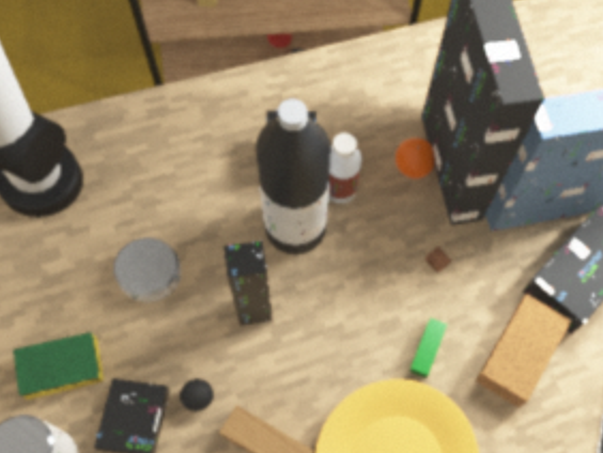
<question>Compare the depth of the block near (428,349) and the spot at (400,77). Which is farther?</question>
<answer>the spot at (400,77)</answer>
<question>Compare the depth of the spot at (255,39) and the bottle near (294,180); which is closer to the camera?</question>
<answer>the bottle near (294,180)</answer>
<question>How far does the camera sit from the box near (522,351)? Round it.</question>
<answer>around 1.02 m</answer>
<question>what depth is the spot at (246,370) at
Round it.</question>
<answer>around 1.07 m</answer>
<question>Give the depth of the spot at (229,415) relative to the camera. Round it.</question>
<answer>around 1.01 m</answer>
<question>Estimate, in the real 3D scene, the distance from the block near (428,349) to the bottle near (294,180). Round it.</question>
<answer>around 0.32 m</answer>
<question>Report the depth value at the spot at (353,169). Round it.</question>
<answer>around 1.08 m</answer>
